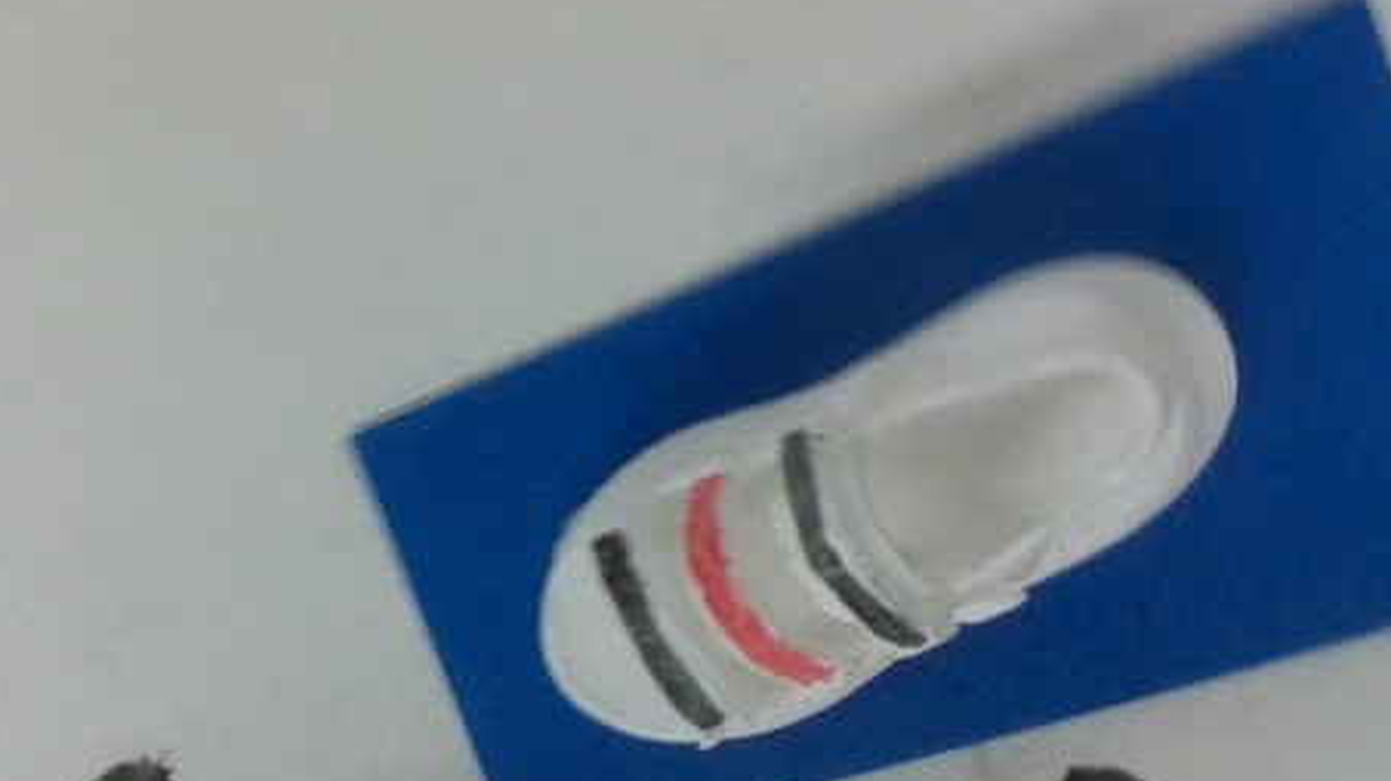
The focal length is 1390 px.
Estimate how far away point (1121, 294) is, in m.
0.24
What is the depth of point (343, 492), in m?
0.32
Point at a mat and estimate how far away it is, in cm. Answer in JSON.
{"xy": [1269, 331], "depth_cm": 25.2}
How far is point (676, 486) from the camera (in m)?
0.26
